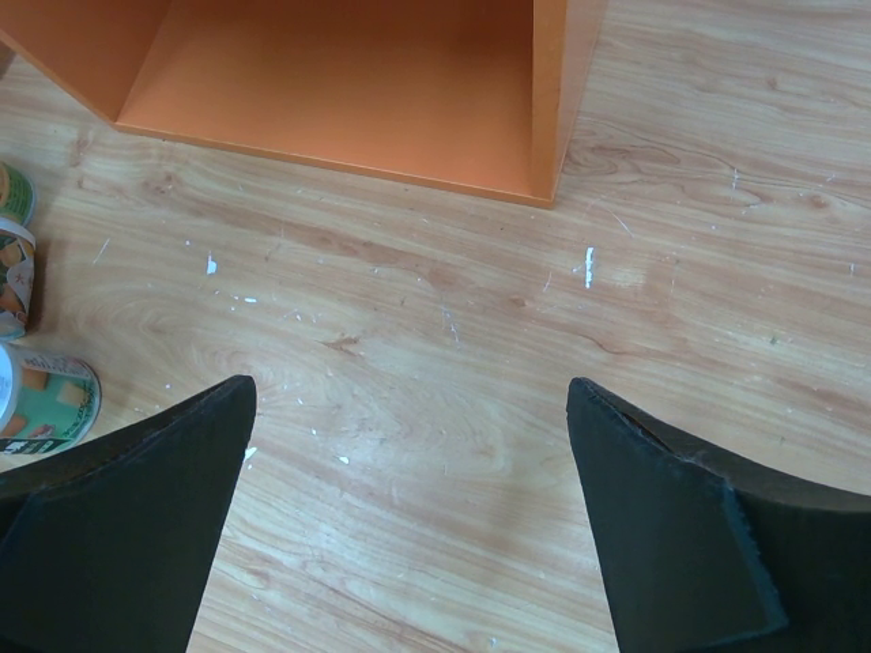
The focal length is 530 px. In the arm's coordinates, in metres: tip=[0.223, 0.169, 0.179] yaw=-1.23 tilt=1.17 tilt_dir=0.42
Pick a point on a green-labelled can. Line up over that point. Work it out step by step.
Green-labelled can: at (49, 391)
Where the gripper would land: (472, 439)
Offset right in the picture ≈ -0.250 m
Offset up in the picture ≈ 0.027 m
Picture right, in the arm's axes = (cos(yaw), sin(yaw)) = (cos(-1.23), sin(-1.23)) = (0.334, -0.942)
Picture up, in the arm's axes = (-sin(yaw), cos(yaw)) = (0.942, 0.334)
Move = offset right * picture right + offset up * picture up = -0.250 * (0.334, -0.942) + 0.027 * (0.942, 0.334) = (-0.058, 0.245) m
Goal = tip + move = (0.223, 0.169) + (-0.058, 0.245) = (0.165, 0.414) m
Distance to move = sqrt((-0.058)^2 + 0.245^2) = 0.252 m
Already lined up (within 0.02 m)? 0.252 >= 0.02, so no
